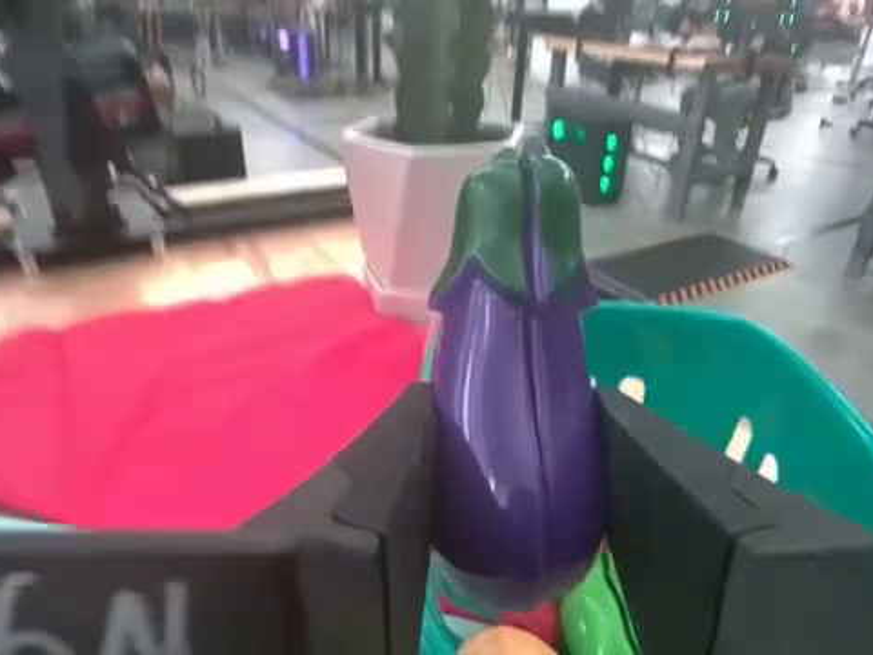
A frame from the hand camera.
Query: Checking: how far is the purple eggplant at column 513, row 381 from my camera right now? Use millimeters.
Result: About 94 mm.
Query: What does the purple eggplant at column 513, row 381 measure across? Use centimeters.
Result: About 2.6 cm.
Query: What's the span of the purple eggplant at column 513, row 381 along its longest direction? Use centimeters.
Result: About 7.7 cm.
